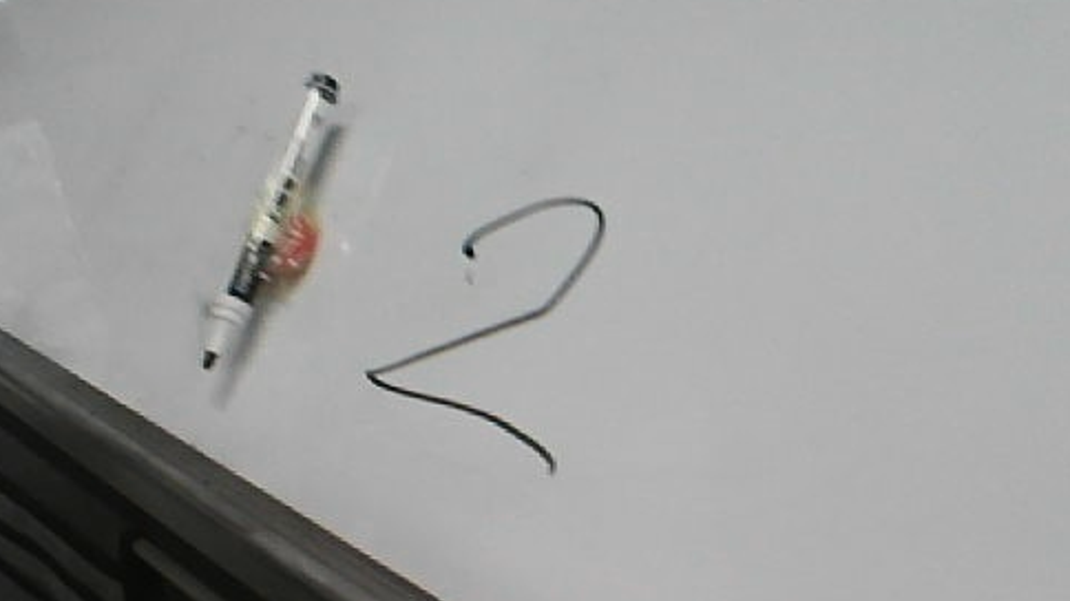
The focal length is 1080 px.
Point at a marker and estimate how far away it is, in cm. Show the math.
Pixel: (231, 312)
Endpoints: (205, 368), (331, 76)
Apparent size = sqrt((331 - 205)^2 + (368 - 76)^2) = 318 px
Actual size ≈ 13.6 cm
Depth = focal length * actual size / apparent size = 1080 * 13.6 / 318 = 46.2 cm
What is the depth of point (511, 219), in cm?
39.7
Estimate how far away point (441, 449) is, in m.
0.376
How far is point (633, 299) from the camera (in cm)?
35.1
